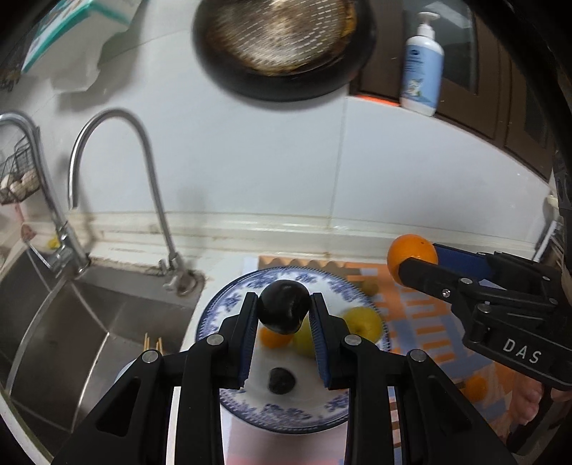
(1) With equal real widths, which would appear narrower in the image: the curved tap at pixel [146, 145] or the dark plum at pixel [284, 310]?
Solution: The curved tap
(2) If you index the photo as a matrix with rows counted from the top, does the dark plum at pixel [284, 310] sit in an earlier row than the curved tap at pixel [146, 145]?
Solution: No
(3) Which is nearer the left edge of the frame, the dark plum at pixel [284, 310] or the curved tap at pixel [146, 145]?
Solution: The curved tap
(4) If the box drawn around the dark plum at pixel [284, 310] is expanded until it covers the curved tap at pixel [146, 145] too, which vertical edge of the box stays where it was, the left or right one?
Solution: Right
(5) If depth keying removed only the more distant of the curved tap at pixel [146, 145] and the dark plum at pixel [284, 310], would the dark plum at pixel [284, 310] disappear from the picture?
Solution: No
